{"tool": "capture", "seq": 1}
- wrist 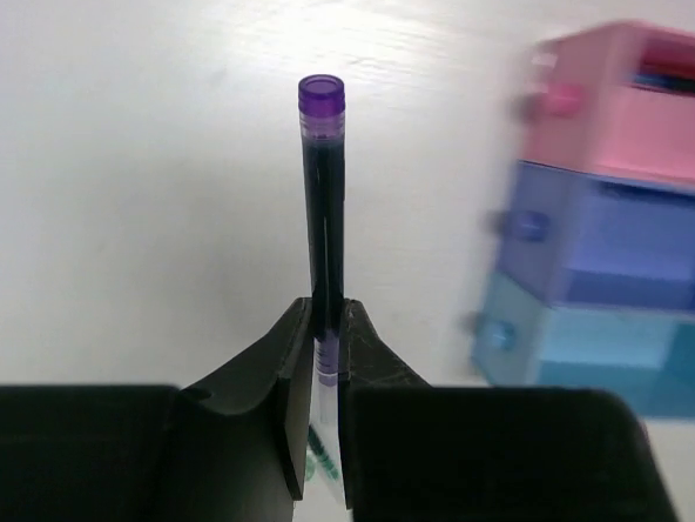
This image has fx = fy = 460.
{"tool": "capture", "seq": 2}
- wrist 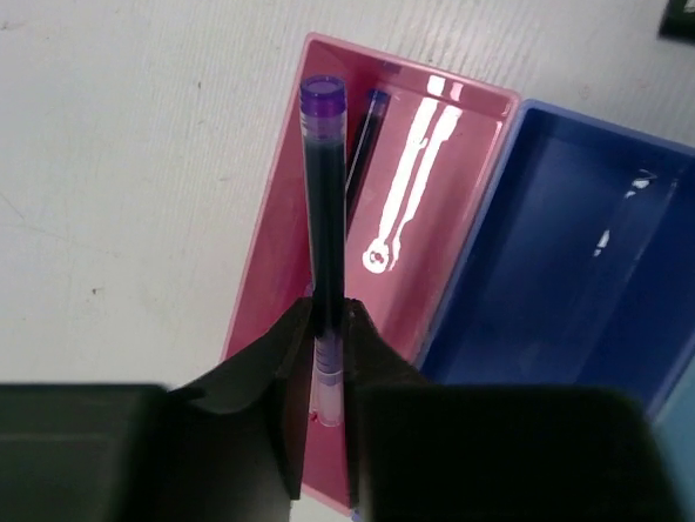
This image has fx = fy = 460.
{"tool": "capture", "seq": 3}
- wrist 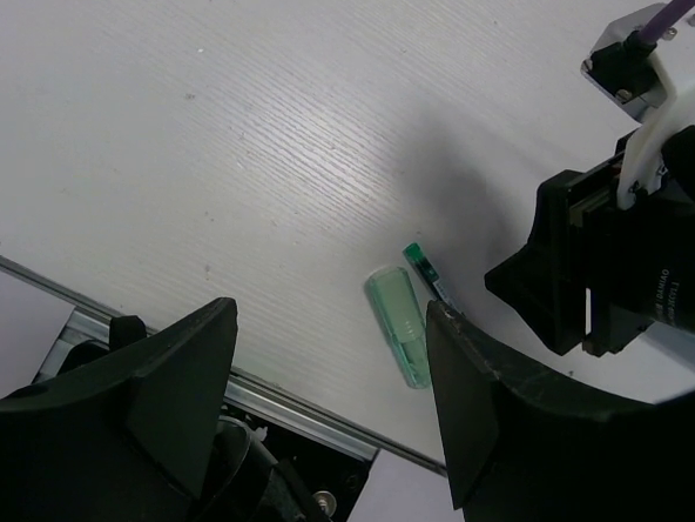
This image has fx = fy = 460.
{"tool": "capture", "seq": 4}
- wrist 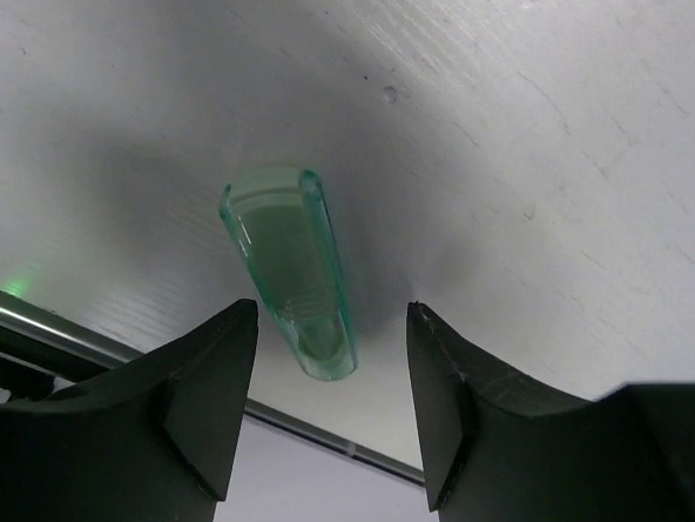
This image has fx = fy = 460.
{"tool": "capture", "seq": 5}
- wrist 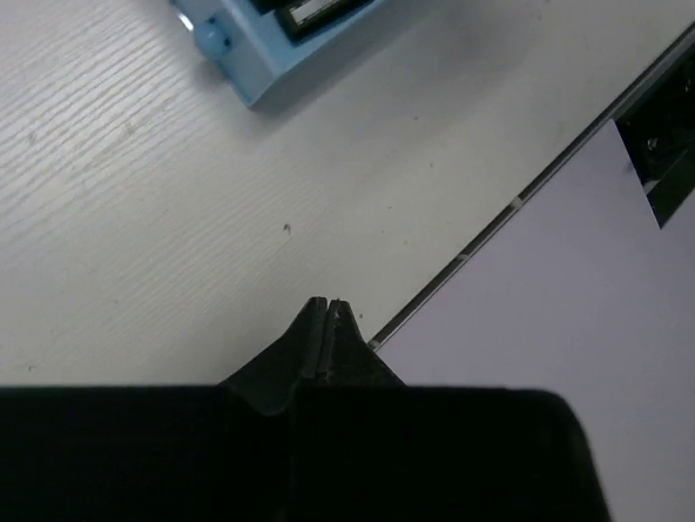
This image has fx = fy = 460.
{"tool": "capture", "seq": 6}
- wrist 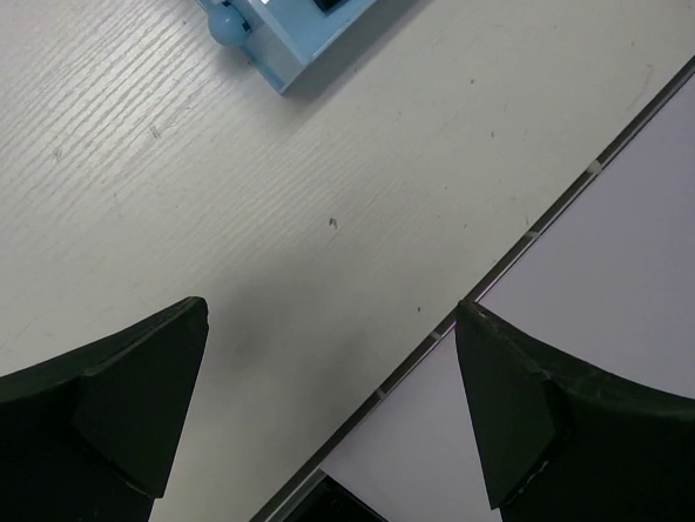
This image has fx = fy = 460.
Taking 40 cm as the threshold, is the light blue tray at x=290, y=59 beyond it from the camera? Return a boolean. false
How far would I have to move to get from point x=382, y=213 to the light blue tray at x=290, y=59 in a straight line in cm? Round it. approximately 12 cm
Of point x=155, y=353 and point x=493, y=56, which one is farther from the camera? point x=493, y=56
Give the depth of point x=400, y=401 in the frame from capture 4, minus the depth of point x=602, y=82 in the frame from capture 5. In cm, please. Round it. -20 cm
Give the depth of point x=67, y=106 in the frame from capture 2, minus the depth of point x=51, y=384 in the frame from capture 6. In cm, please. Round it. 20 cm
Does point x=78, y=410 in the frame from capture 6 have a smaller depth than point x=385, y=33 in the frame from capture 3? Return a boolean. true
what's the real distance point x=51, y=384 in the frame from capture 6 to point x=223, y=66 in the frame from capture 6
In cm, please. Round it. approximately 21 cm
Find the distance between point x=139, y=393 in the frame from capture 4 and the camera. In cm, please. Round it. approximately 7 cm
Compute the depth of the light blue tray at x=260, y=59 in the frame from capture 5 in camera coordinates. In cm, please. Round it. approximately 22 cm
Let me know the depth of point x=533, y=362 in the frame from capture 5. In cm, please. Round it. approximately 39 cm
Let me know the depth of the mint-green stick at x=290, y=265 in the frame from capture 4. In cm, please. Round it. approximately 13 cm
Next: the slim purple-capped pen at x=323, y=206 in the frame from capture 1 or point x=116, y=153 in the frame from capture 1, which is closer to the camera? the slim purple-capped pen at x=323, y=206 in the frame from capture 1
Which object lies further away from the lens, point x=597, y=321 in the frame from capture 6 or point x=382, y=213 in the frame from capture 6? point x=597, y=321 in the frame from capture 6
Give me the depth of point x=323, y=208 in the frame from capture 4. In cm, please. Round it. approximately 12 cm
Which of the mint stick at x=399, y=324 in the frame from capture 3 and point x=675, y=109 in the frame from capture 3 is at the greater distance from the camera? the mint stick at x=399, y=324 in the frame from capture 3
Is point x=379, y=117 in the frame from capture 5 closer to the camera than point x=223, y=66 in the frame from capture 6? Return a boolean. false
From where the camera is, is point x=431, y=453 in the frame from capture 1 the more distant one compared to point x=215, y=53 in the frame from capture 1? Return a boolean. false
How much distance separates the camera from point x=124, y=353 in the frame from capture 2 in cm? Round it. approximately 30 cm
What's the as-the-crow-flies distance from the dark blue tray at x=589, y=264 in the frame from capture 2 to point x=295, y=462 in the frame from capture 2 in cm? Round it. approximately 16 cm
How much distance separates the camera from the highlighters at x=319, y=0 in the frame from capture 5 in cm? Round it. approximately 28 cm
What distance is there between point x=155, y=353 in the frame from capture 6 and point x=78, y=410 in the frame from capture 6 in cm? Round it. approximately 3 cm
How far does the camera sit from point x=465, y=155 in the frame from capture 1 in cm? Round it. approximately 30 cm
